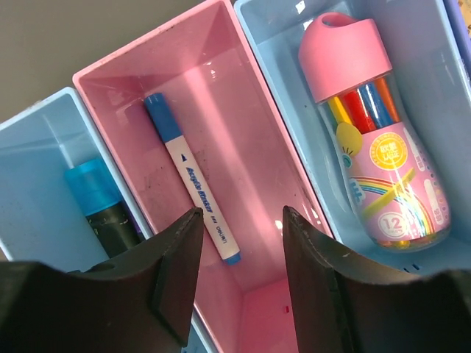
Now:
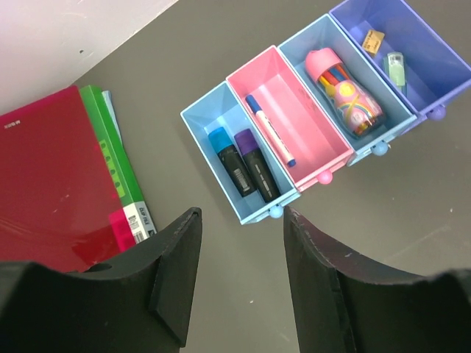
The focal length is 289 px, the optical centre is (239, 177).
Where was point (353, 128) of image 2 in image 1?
[378, 236]
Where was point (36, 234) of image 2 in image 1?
out of view
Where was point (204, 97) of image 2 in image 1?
[12, 124]
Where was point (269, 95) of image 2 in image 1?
[208, 95]
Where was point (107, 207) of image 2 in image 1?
out of view
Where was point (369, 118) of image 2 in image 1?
[421, 236]
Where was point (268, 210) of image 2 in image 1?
out of view
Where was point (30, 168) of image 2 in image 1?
out of view
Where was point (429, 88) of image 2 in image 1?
out of view
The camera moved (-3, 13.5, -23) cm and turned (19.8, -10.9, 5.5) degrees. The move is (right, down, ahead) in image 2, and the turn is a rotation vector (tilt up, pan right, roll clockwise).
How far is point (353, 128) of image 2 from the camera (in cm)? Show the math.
Match in image 1: (378, 236)
Lens distortion: small
With the camera's turn undone = (378, 236) rotated by (-19.8, 10.9, -5.5) degrees = (495, 348)
Shift in y = 348 − 128 = 220 px
Pixels from centre = 348 − 177 = 171 px
Depth = (focal length × move down − pixels from centre × move ahead) / shift = (289 × 13.5 − 171 × (-23)) / 220 = (3901.5 − (-3933)) / 220 = 7834.5 / 220 = 35.6 cm
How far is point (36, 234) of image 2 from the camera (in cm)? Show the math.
Match in image 1: out of view, so can't triangulate
Depth ≈ 42.2 cm
